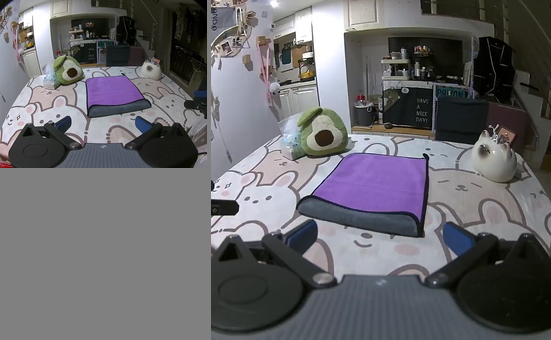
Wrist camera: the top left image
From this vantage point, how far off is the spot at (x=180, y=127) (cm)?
7.0 centimeters or so.

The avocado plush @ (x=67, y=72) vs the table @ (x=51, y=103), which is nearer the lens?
The table is nearer.

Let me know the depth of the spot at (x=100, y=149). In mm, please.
Somewhere near 57 millimeters.

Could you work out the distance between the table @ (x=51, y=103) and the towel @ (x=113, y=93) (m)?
Roughly 0.330 meters in a straight line.

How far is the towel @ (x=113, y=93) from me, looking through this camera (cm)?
50.8 centimeters.

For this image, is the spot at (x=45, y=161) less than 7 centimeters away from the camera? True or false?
True

